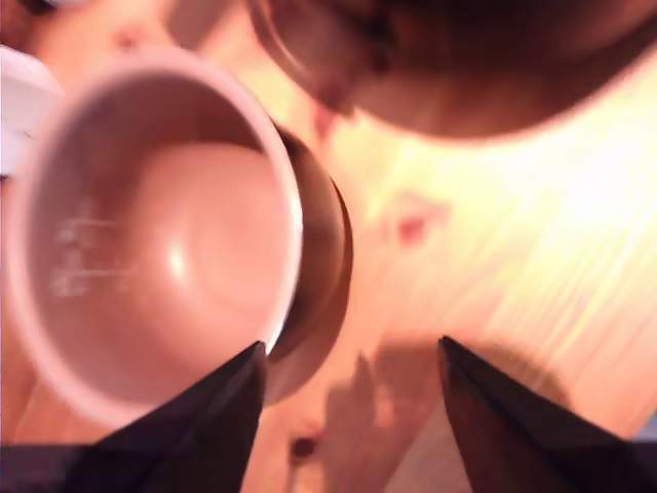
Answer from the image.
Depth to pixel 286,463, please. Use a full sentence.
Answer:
Pixel 286,463 appears at a camera distance of 0.281 m.
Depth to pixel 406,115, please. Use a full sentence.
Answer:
Pixel 406,115 appears at a camera distance of 0.257 m.
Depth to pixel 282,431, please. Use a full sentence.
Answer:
Pixel 282,431 appears at a camera distance of 0.282 m.
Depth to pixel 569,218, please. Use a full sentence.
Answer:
Pixel 569,218 appears at a camera distance of 0.226 m.
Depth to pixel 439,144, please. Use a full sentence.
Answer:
Pixel 439,144 appears at a camera distance of 0.250 m.
